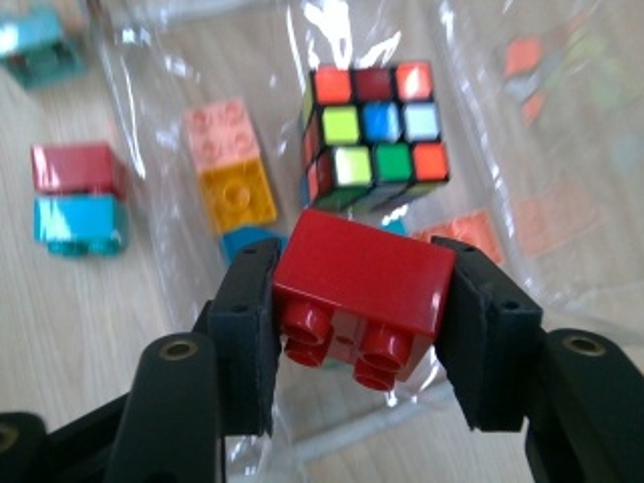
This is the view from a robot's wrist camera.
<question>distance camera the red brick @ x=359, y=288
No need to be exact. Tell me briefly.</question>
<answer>Depth: 7 cm.</answer>
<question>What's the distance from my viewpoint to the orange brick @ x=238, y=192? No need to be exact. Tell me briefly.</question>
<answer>21 cm or so.</answer>
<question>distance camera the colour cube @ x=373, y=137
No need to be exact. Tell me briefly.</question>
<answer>Estimated at 19 cm.</answer>
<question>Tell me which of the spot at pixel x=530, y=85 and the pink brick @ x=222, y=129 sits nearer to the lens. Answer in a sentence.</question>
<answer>I'd say the pink brick @ x=222, y=129.</answer>
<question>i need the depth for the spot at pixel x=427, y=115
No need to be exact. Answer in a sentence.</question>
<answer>That's 19 cm.</answer>
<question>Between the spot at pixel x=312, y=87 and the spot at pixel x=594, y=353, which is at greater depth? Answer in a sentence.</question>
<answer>The more distant is the spot at pixel x=312, y=87.</answer>
